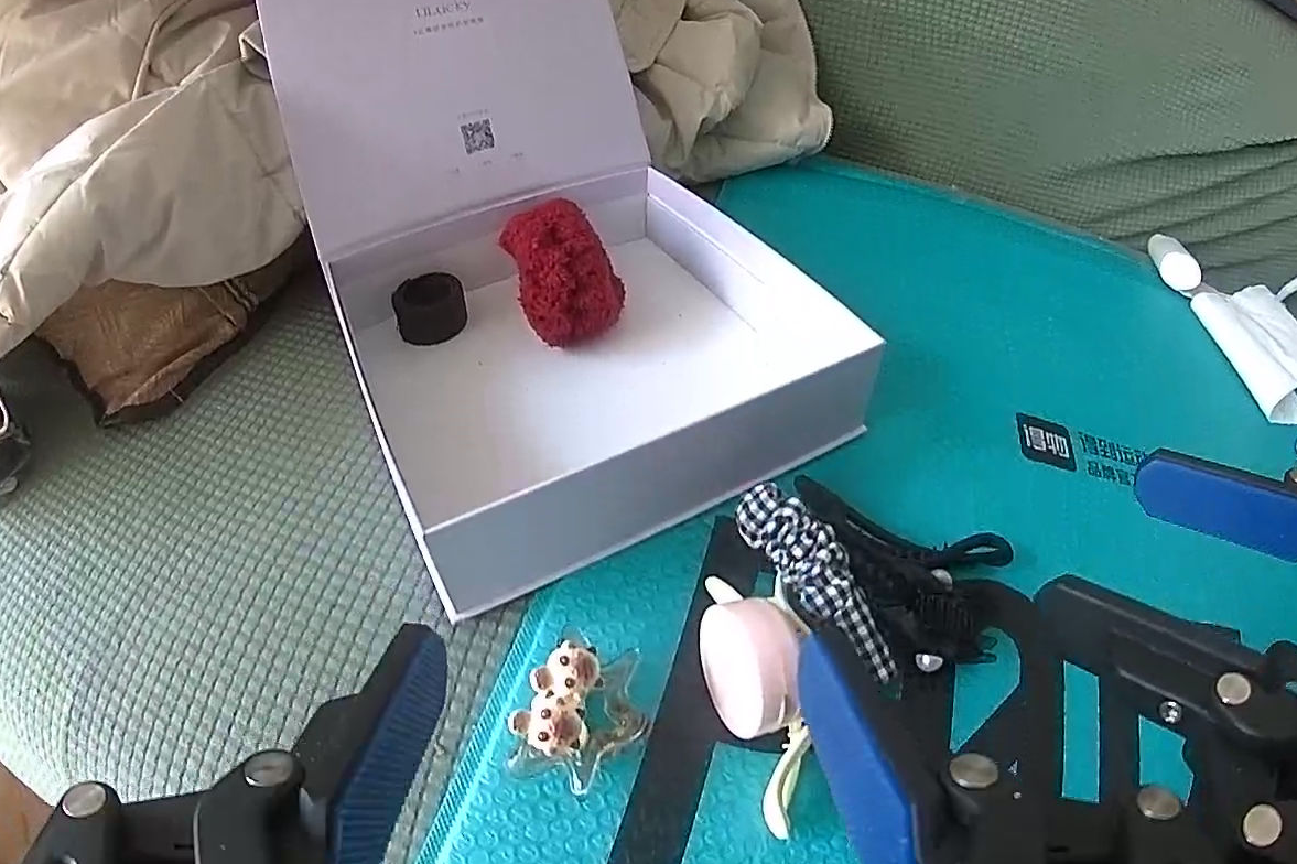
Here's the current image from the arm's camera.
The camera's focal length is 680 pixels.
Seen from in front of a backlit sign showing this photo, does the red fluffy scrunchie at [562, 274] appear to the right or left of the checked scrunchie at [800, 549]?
left
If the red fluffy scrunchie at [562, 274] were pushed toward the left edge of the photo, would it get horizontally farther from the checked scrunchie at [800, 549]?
yes
